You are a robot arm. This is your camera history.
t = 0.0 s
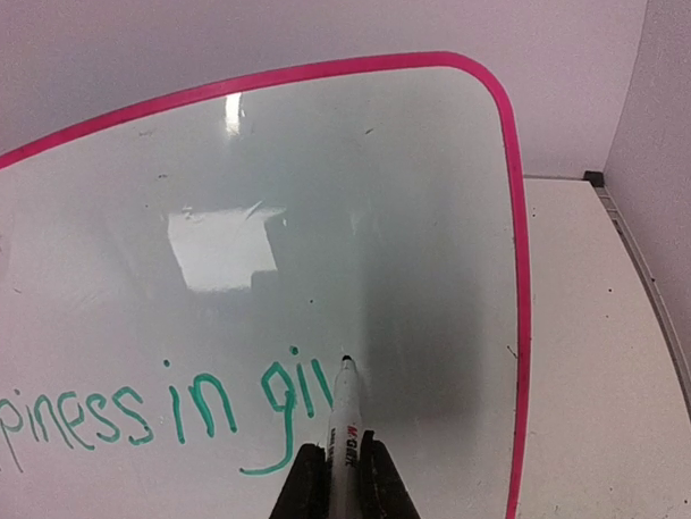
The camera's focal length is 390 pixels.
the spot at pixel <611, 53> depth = 36.3 cm
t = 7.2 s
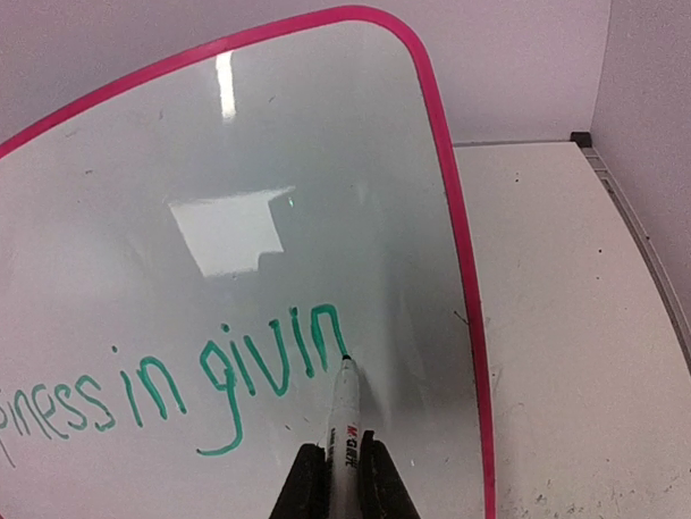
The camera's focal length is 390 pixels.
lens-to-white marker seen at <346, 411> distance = 10.6 cm
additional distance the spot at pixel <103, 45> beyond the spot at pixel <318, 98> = 27.7 cm
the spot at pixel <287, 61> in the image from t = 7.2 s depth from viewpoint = 12.2 cm
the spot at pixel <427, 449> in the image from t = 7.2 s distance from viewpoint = 15.4 cm
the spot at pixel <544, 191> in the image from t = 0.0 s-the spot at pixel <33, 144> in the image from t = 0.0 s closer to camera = The spot at pixel <33, 144> in the image from t = 0.0 s
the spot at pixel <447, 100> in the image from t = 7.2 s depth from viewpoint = 46.4 cm
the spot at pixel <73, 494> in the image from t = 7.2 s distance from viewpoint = 16.3 cm
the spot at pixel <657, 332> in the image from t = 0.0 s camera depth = 29.3 cm
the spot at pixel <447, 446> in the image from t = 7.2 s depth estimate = 15.4 cm
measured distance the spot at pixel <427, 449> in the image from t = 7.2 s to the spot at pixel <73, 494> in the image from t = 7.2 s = 20.5 cm
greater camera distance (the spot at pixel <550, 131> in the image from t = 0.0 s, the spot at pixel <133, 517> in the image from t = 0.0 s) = The spot at pixel <550, 131> in the image from t = 0.0 s
